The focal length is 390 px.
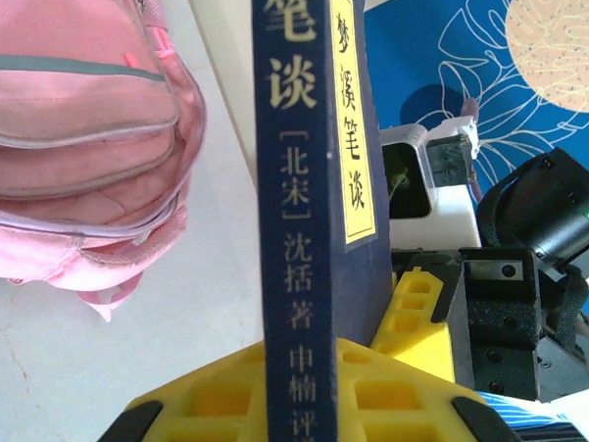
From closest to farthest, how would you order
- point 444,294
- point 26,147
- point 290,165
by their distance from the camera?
point 290,165
point 444,294
point 26,147

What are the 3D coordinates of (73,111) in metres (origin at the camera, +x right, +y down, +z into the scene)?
(-0.155, -0.077, 0.269)

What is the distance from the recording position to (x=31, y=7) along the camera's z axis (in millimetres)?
282

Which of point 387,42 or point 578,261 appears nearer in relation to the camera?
point 578,261

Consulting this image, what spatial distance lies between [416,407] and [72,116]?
284 mm

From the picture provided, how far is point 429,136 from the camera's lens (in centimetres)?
18.2

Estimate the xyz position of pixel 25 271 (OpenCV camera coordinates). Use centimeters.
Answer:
(-17.0, 3.2, 24.4)

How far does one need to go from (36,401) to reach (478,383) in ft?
0.914

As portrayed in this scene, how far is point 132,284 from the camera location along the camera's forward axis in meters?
0.335

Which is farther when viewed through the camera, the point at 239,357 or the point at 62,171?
the point at 62,171

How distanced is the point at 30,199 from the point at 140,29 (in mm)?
235

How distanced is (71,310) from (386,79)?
1.840 ft

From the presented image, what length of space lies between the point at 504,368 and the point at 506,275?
43mm

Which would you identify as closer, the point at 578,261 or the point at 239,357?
the point at 239,357

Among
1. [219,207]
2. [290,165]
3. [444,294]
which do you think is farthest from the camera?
[219,207]

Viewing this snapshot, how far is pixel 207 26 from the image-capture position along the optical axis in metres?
0.707

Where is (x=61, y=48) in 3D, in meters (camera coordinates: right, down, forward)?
(-0.177, -0.131, 0.290)

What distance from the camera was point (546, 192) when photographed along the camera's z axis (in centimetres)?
22.1

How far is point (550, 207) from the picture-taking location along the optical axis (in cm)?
21.9

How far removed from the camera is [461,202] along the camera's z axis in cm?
18.8

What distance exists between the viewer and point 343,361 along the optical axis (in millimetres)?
79

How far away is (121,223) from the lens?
288 mm

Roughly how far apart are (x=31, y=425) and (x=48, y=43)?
10.54 inches
